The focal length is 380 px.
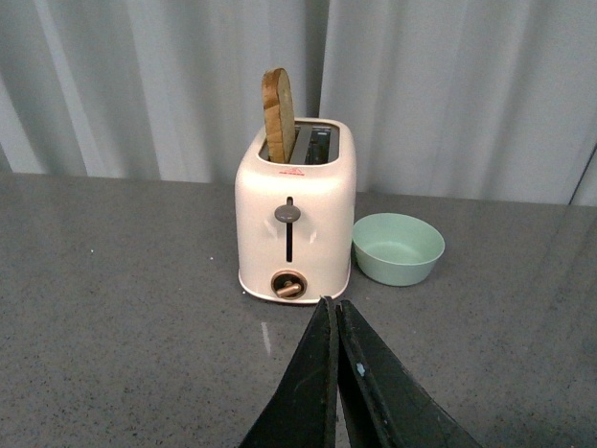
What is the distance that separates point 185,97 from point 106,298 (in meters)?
0.358

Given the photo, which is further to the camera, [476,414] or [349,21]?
[349,21]

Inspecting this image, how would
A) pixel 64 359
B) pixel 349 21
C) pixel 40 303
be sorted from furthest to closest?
pixel 349 21, pixel 40 303, pixel 64 359

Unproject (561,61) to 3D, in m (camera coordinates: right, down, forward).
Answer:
(0.396, -0.245, 0.579)

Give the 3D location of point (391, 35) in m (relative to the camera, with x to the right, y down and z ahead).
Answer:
(0.140, -0.284, 0.578)

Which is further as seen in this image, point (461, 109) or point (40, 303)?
point (461, 109)

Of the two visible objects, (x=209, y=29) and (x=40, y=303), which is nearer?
(x=40, y=303)

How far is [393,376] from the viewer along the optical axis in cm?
6.9

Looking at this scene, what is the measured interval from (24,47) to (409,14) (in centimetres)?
61.8

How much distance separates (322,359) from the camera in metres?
0.074

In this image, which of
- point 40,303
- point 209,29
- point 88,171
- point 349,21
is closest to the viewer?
point 40,303

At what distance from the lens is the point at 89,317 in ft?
1.402

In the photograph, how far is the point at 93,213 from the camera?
2.085 ft

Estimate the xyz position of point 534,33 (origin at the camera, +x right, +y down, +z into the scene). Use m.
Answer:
(0.347, -0.281, 0.564)

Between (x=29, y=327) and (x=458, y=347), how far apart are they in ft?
1.524

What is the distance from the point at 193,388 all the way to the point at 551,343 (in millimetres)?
374

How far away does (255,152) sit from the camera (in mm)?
414

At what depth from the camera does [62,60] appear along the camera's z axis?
60.9cm

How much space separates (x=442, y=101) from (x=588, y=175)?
31.3 centimetres

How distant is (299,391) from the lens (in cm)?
6.6

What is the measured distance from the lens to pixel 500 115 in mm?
632

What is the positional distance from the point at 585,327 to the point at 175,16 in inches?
26.81

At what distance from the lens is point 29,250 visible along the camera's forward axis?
1.769 ft
